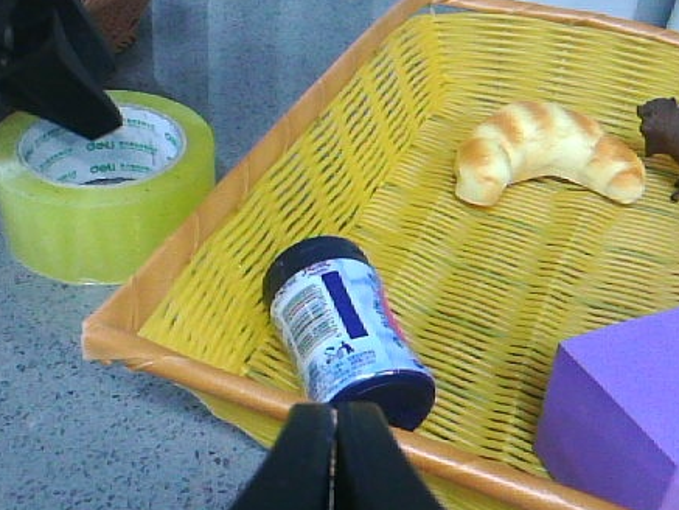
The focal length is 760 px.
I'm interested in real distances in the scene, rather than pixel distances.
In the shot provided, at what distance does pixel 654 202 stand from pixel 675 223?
0.76 inches

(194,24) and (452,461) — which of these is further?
(194,24)

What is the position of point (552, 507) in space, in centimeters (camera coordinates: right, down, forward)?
(5.7, 6.8, 20.5)

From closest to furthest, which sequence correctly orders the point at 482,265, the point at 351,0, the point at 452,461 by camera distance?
the point at 452,461 → the point at 482,265 → the point at 351,0

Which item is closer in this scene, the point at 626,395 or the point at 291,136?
the point at 626,395

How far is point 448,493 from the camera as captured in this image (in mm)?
237

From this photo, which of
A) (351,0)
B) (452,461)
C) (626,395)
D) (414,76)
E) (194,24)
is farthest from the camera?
(351,0)

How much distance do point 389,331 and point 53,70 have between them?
0.18m

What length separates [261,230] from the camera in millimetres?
325

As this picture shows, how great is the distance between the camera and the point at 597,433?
0.26m

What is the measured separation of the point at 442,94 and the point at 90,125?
246mm

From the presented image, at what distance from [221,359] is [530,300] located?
163 millimetres

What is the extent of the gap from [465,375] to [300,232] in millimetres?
99

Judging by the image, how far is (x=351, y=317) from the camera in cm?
27.3

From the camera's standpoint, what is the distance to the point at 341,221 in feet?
1.29

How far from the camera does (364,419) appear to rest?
0.11 metres

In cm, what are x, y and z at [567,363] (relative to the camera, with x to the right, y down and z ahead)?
(8.0, 3.8, 26.9)

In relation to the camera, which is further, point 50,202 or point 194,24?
point 194,24

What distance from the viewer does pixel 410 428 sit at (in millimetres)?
279

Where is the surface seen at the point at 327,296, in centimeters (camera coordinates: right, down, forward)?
(-0.5, 1.5, 28.0)

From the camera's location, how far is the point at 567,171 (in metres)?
0.45

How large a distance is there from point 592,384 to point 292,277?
0.376 ft

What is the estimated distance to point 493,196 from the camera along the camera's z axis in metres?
0.42
